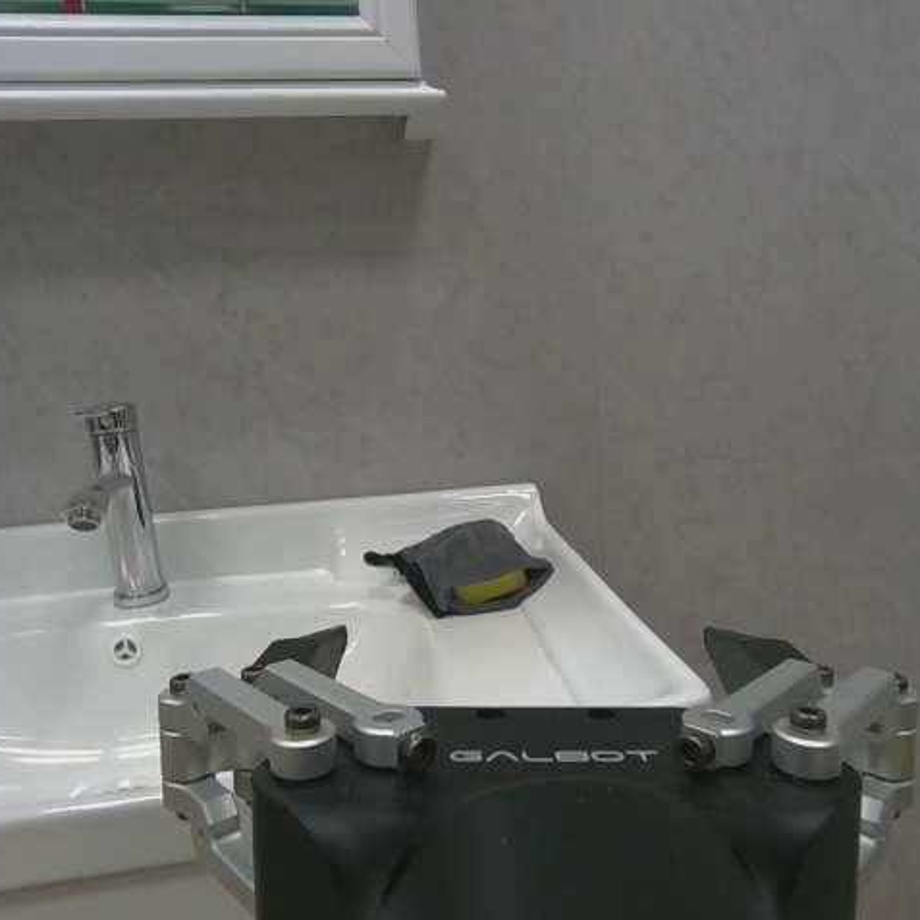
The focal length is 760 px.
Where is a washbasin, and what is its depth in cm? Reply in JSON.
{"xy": [22, 770], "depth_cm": 62.8}
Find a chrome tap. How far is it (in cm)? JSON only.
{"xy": [110, 429], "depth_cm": 66.9}
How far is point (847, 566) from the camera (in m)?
0.92
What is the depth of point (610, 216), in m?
0.81
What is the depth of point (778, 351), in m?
0.86
